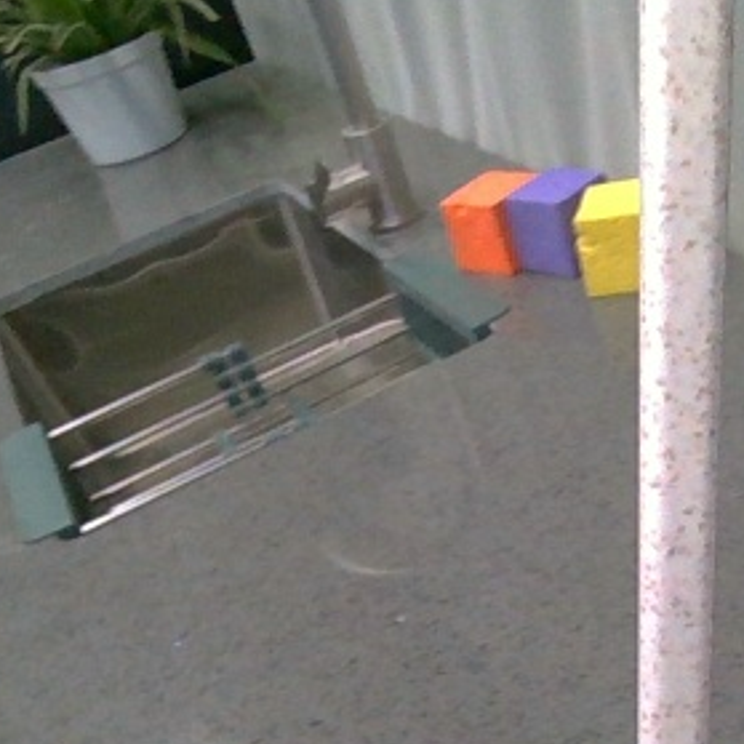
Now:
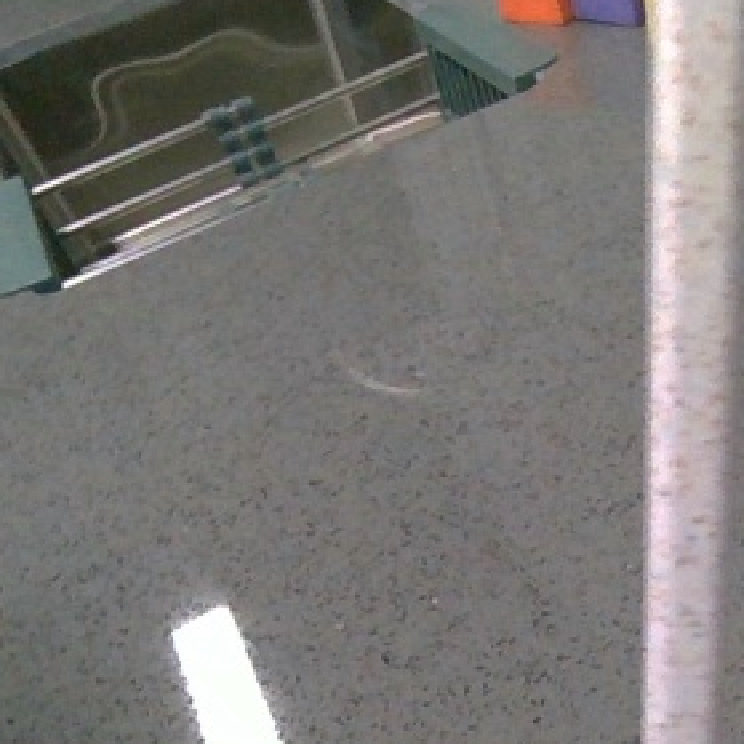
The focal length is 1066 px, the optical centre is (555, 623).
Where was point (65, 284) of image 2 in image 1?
[84, 527]
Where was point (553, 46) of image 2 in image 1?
[505, 297]
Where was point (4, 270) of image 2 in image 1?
[29, 517]
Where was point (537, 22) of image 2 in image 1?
[490, 273]
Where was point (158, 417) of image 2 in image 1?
[176, 661]
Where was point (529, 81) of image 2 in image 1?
[485, 331]
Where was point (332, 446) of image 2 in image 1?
[328, 688]
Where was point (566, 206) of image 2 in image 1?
[521, 455]
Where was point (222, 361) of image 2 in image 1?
[229, 606]
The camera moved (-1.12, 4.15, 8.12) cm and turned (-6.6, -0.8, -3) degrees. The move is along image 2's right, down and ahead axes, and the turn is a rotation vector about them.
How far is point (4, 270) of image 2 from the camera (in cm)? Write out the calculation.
Match in image 1: (29, 517)
Lens distortion: small
Corrected for the turn = (29, 517) rotated by (6.6, 0.8, 3) degrees = (47, 365)
Parallax in y = 365 - 270 = 95 px
Pixels from centre = 365 - 623 = -258 px
Depth = (focal length * move down - pixels from centre * move ahead) / parallax = (1066 * 4.15 - (-258) * 8.12) / 95 = (4423.9 - (-2094.96)) / 95 = 6518.86 / 95 = 68.6 cm
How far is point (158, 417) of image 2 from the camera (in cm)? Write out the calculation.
Match in image 1: (176, 661)
Lens distortion: small
Corrected for the turn = (176, 661) rotated by (6.6, 0.8, 3) degrees = (193, 519)
Parallax in y = 519 - 417 = 102 px
Pixels from centre = 519 - 623 = -104 px
Depth = (focal length * move down - pixels from centre * move ahead) / parallax = (1066 * 4.15 - (-104) * 8.12) / 102 = (4423.9 - (-844.48)) / 102 = 5268.38 / 102 = 51.7 cm
